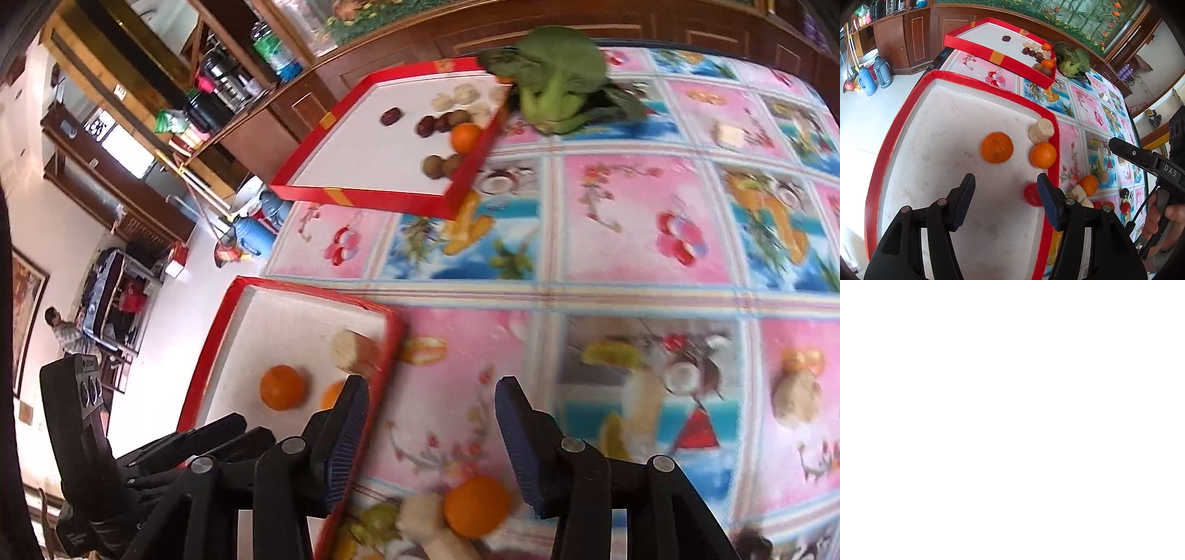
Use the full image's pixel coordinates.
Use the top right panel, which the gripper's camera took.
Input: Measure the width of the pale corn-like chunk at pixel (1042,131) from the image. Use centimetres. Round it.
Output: 4 cm.
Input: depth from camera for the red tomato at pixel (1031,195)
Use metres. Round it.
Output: 0.14 m.
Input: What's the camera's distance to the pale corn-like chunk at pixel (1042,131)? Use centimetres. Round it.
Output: 17 cm.
